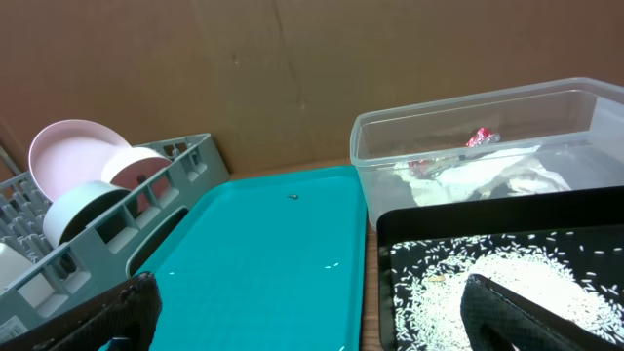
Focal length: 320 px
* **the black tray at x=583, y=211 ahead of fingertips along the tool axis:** 207 millimetres
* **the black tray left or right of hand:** right
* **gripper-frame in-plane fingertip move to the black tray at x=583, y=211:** 279 millimetres to the right, 96 millimetres down
